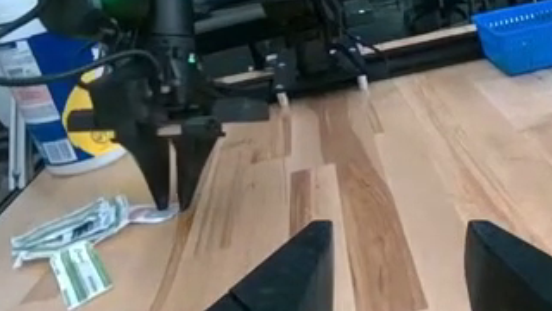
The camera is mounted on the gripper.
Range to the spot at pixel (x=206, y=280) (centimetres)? 42.5
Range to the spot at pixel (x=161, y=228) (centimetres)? 51.7
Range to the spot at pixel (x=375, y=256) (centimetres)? 39.3
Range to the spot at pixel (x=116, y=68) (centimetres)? 48.0
